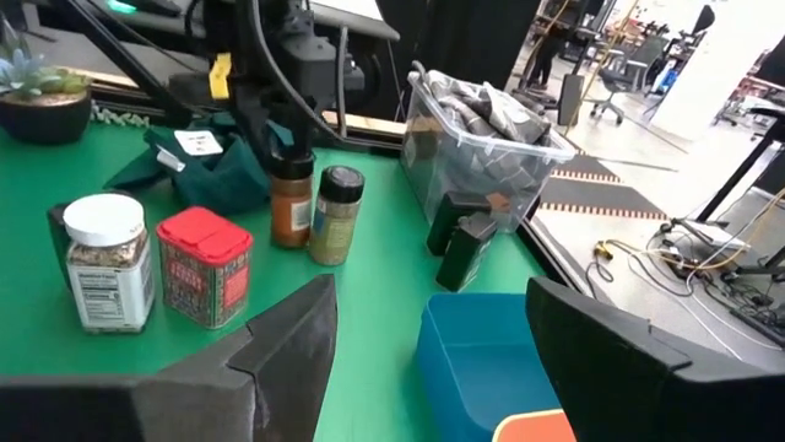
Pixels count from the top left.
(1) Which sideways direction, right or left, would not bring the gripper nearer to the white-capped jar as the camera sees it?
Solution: right
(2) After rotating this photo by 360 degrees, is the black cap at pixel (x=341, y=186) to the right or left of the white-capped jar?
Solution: right
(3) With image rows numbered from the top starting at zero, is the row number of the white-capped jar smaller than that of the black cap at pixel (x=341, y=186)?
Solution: no
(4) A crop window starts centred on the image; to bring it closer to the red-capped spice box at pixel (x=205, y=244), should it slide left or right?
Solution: left
